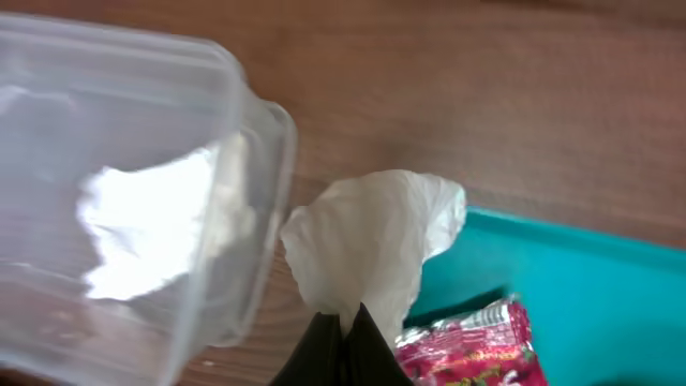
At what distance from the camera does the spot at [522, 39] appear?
25.6 centimeters
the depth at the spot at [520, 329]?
22.0 centimeters
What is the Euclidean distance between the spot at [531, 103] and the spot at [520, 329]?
15.7 centimeters
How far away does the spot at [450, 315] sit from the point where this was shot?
24.4 centimeters
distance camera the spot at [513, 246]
24.1 centimeters
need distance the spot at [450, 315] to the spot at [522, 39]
20.9 centimeters
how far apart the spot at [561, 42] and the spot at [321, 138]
19.0 centimeters
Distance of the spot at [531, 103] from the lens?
25.1 centimeters
